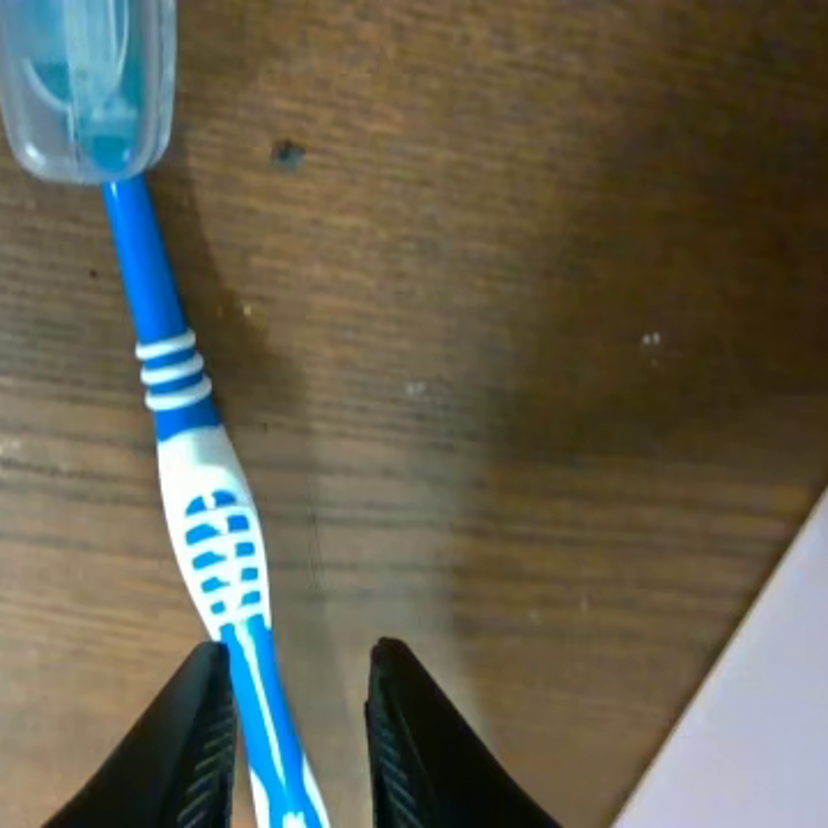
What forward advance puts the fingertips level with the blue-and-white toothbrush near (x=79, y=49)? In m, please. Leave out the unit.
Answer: 0.016
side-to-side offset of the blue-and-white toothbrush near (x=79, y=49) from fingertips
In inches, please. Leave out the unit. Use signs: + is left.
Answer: +0.9
